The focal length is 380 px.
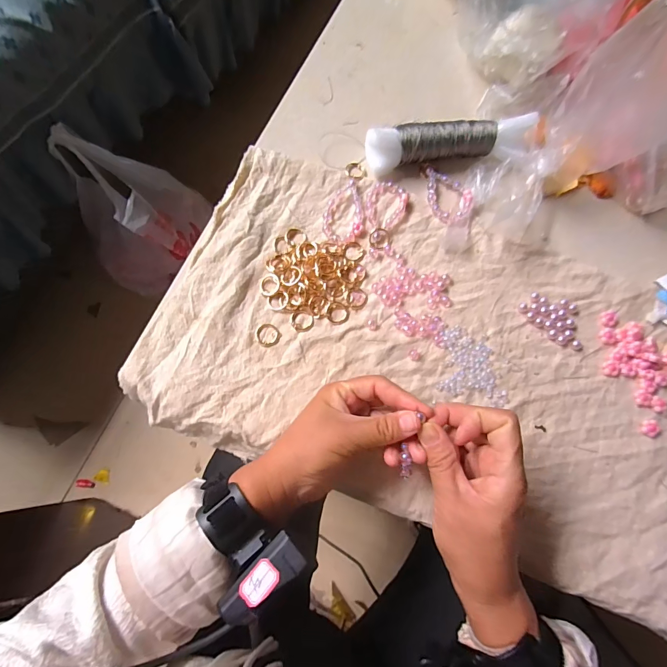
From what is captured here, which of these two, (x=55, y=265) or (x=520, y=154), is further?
(x=55, y=265)

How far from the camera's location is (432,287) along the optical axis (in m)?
0.385

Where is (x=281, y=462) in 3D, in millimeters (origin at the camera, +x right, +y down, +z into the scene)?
(-39, 98, 286)

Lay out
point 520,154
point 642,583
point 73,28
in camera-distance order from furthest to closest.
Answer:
point 73,28
point 520,154
point 642,583

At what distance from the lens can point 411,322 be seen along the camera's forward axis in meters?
0.377

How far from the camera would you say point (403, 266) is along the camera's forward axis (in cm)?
39.3

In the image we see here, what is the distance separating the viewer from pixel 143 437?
842 millimetres

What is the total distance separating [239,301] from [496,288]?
26.5 cm

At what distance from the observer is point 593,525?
0.337 m

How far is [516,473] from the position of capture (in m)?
0.252

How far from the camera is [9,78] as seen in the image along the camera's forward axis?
1.961 ft

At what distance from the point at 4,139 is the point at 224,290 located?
1.837ft

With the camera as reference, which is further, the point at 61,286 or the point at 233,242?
the point at 61,286

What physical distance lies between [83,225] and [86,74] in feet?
0.969

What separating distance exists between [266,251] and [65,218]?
2.179ft

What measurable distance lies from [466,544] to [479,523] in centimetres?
1.8

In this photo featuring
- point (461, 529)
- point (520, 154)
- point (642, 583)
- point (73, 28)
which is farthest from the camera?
point (73, 28)

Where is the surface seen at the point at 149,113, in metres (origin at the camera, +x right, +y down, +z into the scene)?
(-0.415, -0.494, 0.847)

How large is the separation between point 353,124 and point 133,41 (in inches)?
24.66

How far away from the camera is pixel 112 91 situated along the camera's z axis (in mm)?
768

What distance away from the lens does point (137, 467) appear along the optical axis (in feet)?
2.696

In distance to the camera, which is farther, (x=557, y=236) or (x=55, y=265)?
(x=55, y=265)

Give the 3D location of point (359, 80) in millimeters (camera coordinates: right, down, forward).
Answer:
(31, -306, 454)
